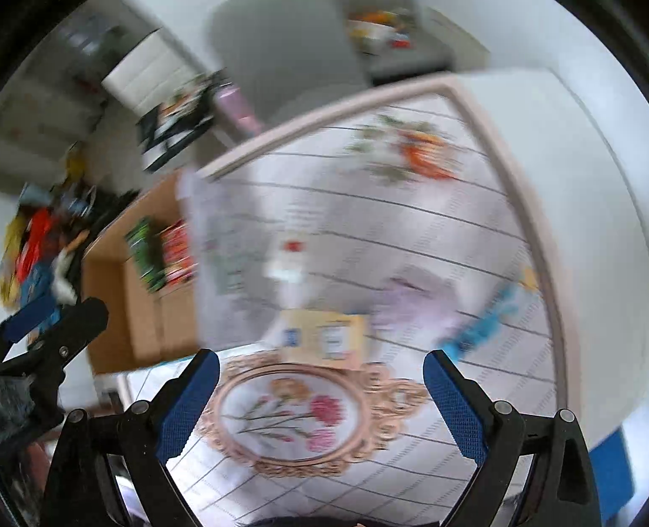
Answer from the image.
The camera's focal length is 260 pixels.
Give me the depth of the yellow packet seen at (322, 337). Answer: approximately 11.0 inches
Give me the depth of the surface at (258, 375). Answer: approximately 13.4 inches
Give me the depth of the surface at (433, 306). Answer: approximately 10.2 inches
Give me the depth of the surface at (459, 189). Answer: approximately 12.1 inches
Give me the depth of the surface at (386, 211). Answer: approximately 13.0 inches
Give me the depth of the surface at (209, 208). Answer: approximately 13.0 inches
